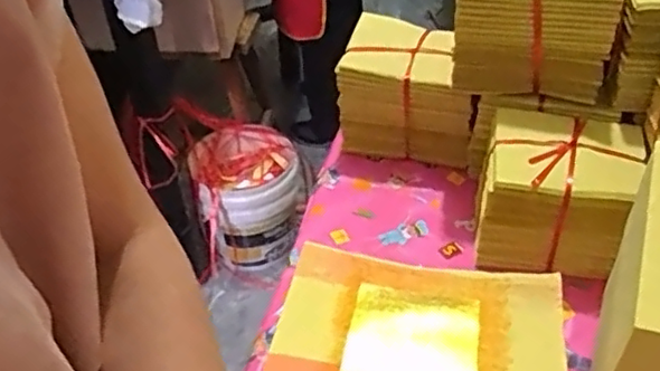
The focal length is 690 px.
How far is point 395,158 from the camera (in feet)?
2.780

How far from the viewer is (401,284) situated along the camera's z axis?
1.985 feet

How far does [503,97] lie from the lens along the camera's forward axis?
74.4cm

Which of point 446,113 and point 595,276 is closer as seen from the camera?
point 595,276

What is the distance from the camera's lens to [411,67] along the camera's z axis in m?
0.789

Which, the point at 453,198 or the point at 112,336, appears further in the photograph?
the point at 453,198

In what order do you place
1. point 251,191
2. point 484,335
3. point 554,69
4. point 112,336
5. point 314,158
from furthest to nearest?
point 314,158 → point 251,191 → point 554,69 → point 484,335 → point 112,336

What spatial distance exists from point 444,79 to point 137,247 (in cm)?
48.7

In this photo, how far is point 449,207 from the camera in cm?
81.0

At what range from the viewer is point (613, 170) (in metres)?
0.683

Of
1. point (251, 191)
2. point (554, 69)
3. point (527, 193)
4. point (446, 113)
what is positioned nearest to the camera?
point (527, 193)

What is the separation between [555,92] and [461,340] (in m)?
0.311

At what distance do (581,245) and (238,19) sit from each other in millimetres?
1140

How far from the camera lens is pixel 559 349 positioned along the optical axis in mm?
538

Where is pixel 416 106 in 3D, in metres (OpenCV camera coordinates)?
(0.103, -0.093, 0.800)

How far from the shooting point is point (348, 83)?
807mm

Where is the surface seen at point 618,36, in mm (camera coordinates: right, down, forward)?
(289, -150, 656)

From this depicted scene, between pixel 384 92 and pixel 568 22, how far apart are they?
0.232 m

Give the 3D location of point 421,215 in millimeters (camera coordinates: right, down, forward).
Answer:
(109, 35, 802)

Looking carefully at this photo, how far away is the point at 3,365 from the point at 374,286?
14.92 inches

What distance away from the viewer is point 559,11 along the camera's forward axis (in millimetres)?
658

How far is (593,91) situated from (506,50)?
103mm

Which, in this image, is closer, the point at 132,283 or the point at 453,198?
the point at 132,283
